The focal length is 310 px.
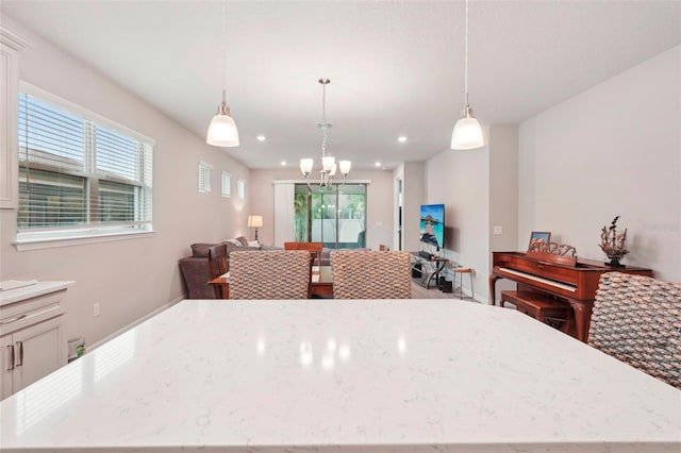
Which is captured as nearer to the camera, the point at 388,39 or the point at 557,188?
the point at 388,39

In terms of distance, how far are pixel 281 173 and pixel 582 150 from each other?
21.2 ft

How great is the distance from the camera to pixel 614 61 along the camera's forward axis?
248 centimetres

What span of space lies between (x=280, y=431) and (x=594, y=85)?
3.87 metres

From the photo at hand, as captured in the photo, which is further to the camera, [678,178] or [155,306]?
[155,306]

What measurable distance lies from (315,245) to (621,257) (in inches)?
111

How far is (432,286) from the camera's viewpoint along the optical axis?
557 cm

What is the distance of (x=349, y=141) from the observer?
5.21m

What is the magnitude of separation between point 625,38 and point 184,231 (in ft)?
16.5

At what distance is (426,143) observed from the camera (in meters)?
5.27

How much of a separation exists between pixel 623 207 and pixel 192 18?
12.1ft

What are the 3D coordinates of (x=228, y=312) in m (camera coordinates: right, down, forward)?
(-0.46, 0.35, 1.25)

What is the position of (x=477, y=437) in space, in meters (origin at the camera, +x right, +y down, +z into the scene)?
(0.24, 0.36, 0.53)

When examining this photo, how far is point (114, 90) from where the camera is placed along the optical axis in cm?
298

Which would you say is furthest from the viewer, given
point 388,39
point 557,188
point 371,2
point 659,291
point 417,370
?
point 557,188

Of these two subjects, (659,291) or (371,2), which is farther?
(371,2)

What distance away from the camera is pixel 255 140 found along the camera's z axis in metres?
5.15

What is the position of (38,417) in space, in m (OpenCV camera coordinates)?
(-0.57, 0.36, 0.58)

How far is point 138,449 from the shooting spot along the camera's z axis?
508 mm

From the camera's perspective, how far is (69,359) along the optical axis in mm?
2406

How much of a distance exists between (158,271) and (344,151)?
12.3 feet

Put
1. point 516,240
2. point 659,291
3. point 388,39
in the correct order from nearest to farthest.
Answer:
point 659,291, point 388,39, point 516,240

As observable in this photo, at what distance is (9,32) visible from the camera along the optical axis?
194 cm
